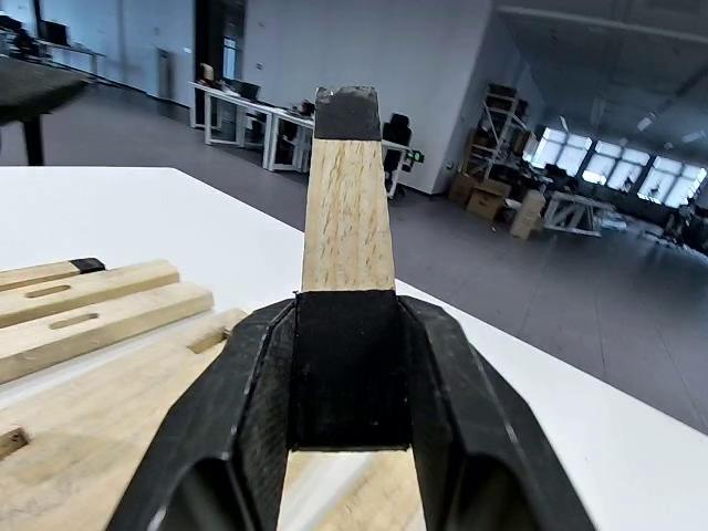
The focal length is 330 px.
Query: Depth of the spot at (x=476, y=355) from the viewer?
[1] 6.6 cm
[2] 3.1 cm
Result: [1]
Query: Range to the spot at (x=58, y=282)?
[1] 28.8 cm
[2] 14.1 cm
Result: [1]
Query: what is the distance from camera to the spot at (x=149, y=350) minus the distance to the spot at (x=347, y=174)
[1] 20.1 cm
[2] 31.8 cm
[3] 12.7 cm
[4] 8.0 cm
Result: [3]
Query: Please estimate how far the spot at (x=347, y=174) lies from the spot at (x=49, y=312).
[1] 28.0 cm
[2] 15.9 cm
Result: [1]
Query: Give me the range from the camera to the spot at (x=404, y=381).
[1] 8.4 cm
[2] 11.7 cm
Result: [1]
